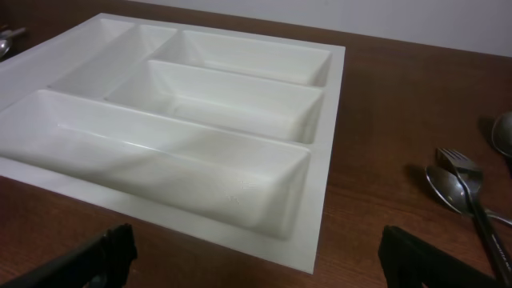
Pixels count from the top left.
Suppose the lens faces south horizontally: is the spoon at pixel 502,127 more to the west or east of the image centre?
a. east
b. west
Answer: b
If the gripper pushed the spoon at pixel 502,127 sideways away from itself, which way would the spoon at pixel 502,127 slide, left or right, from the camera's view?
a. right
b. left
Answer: a
